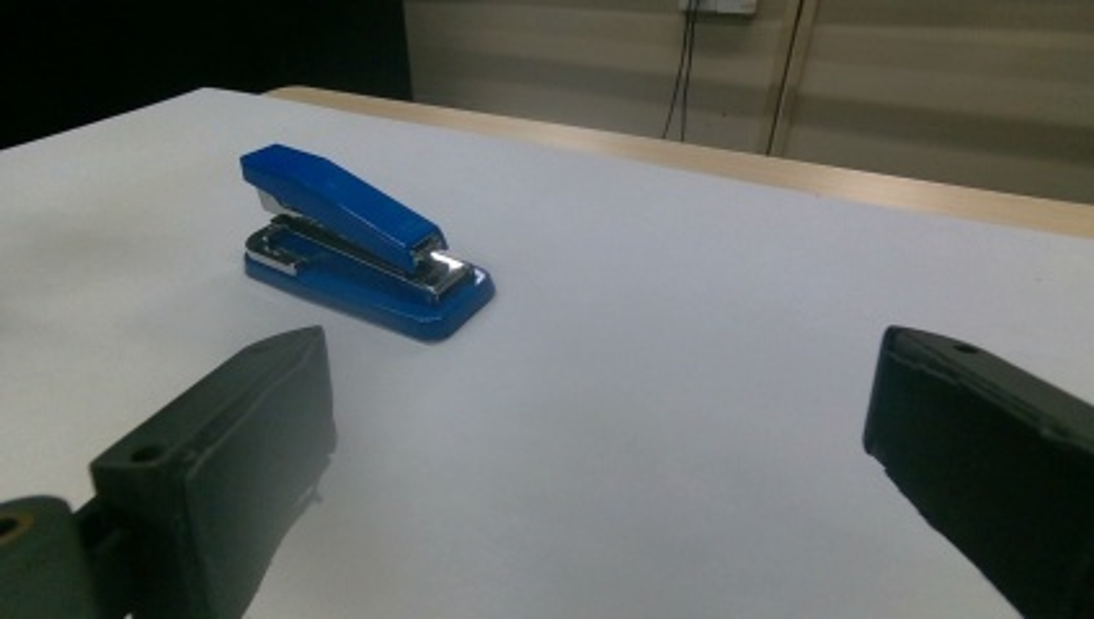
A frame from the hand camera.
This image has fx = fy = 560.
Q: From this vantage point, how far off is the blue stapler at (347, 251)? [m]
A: About 0.263m.
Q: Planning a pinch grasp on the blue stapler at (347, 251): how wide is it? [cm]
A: Something like 5.8cm.
